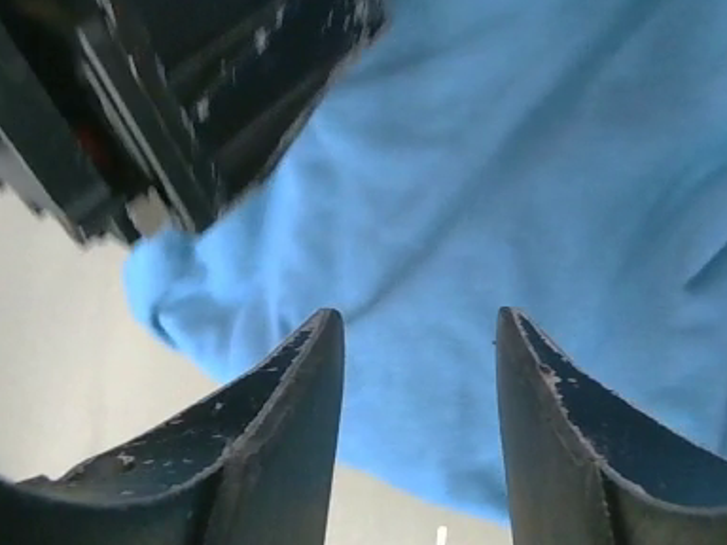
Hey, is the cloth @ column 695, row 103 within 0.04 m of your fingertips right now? No
